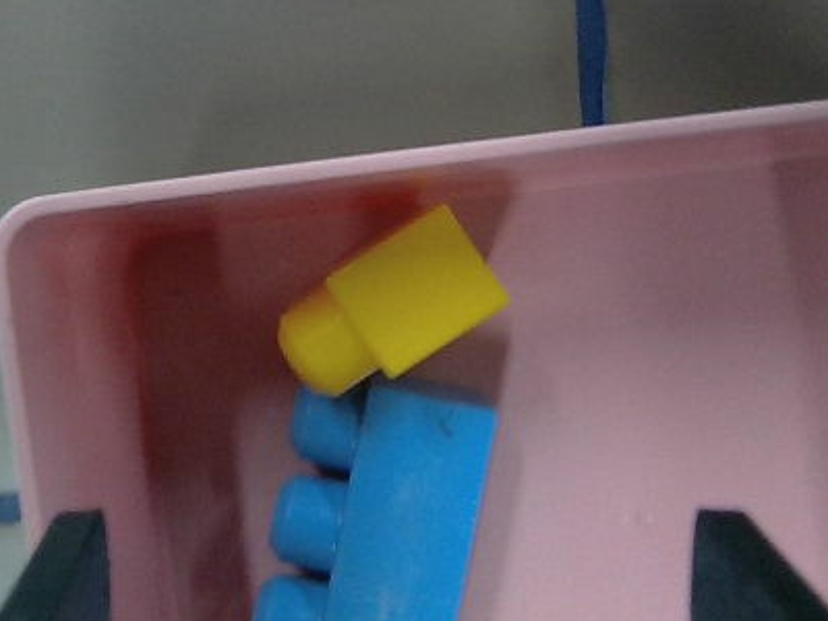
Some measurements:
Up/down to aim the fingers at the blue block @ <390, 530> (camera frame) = down
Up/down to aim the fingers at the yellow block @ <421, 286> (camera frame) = up
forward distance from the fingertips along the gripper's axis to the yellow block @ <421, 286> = 0.091 meters
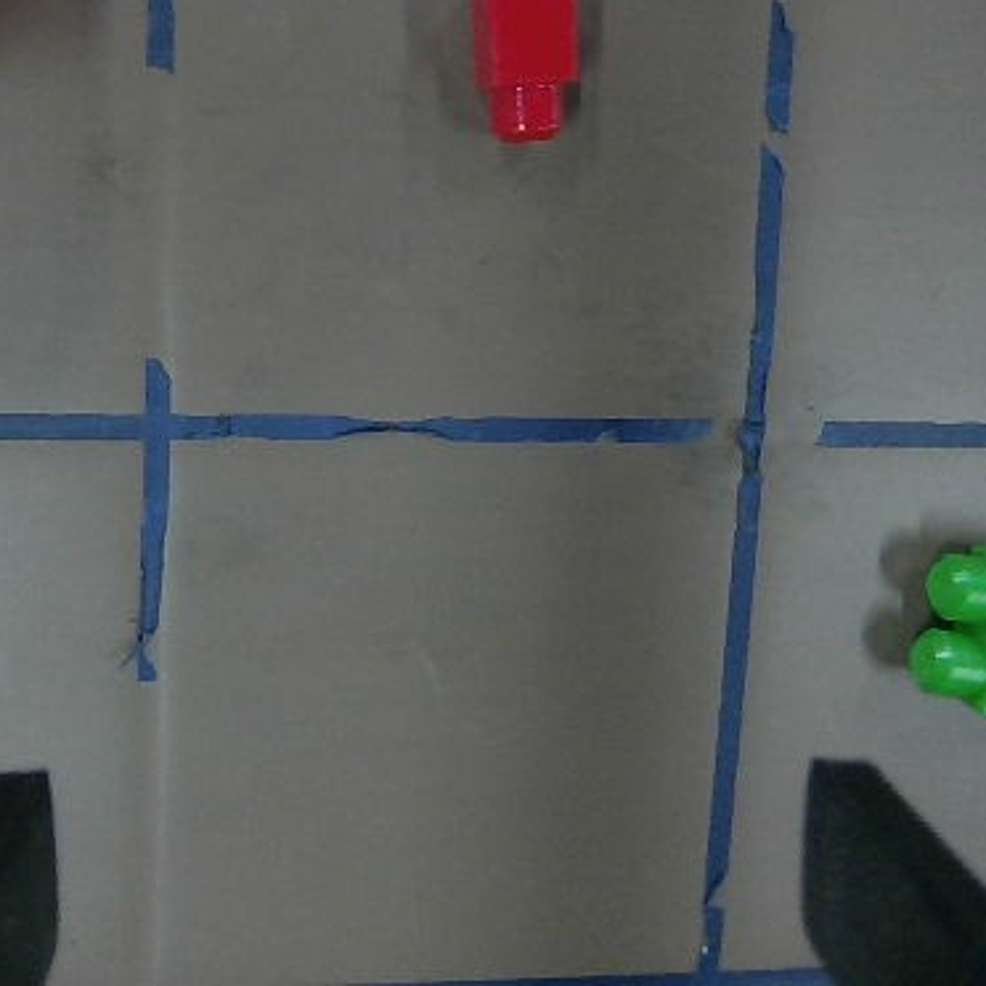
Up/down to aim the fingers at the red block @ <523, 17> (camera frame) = up
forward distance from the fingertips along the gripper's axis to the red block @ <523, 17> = 0.292 meters
